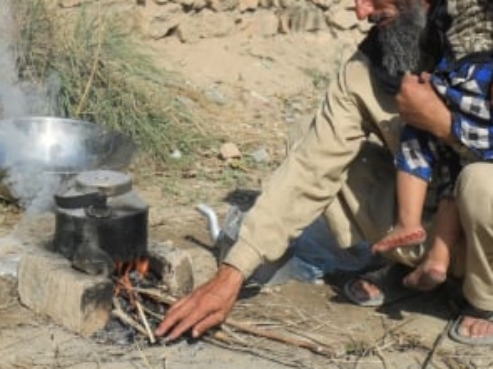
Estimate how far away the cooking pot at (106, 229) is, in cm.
249.6
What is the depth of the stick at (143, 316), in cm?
236.5
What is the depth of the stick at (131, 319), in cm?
240.9
